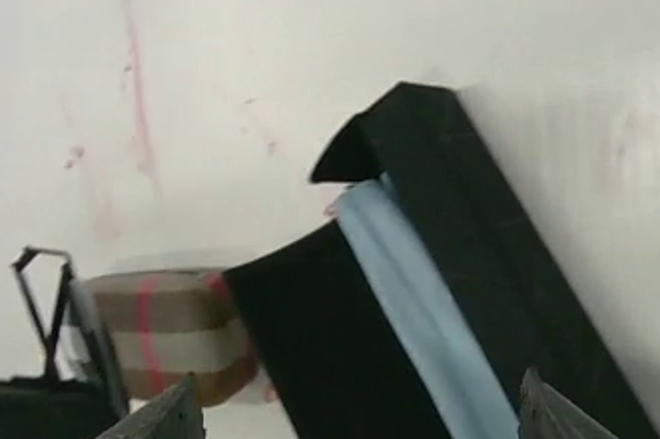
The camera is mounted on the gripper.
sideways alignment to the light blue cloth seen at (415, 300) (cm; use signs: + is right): 1.5
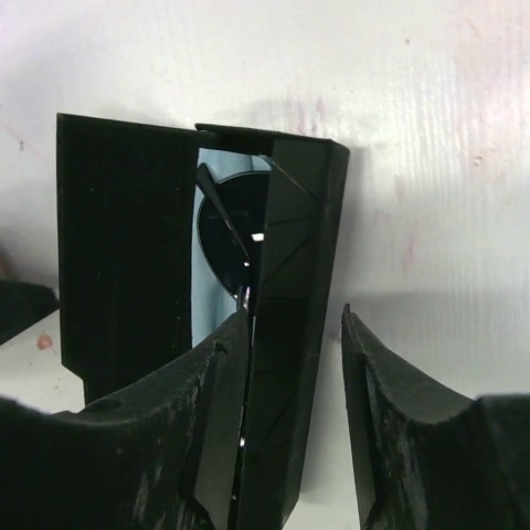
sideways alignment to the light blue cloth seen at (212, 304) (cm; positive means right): -3.6
